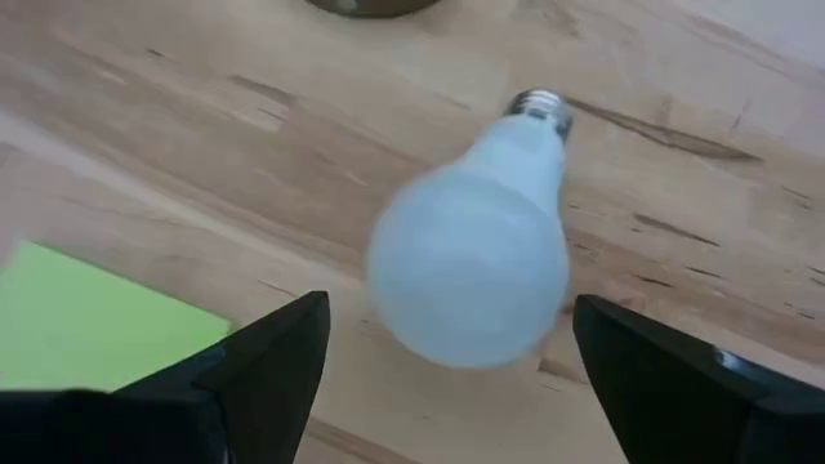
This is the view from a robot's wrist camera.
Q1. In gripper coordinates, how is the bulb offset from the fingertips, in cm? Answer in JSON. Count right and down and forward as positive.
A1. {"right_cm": 1.1, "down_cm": -1.8, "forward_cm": 0.0}

